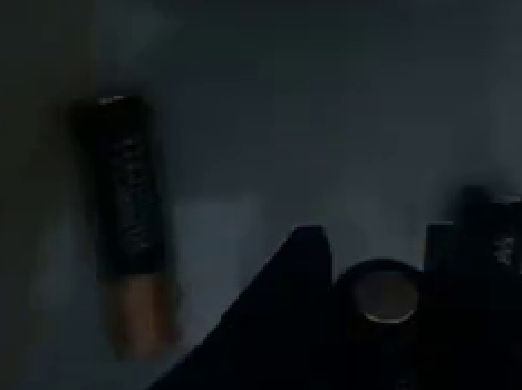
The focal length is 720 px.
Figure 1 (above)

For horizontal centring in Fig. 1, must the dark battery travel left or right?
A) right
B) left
A
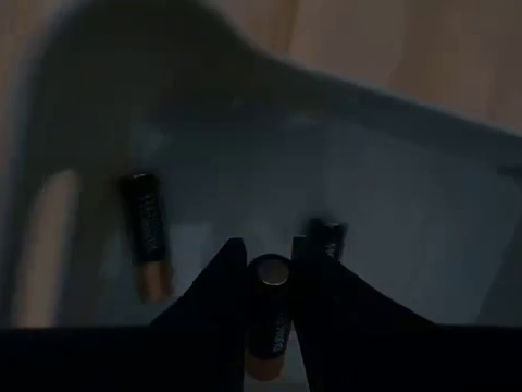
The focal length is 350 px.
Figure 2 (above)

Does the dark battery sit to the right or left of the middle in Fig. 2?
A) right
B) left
B
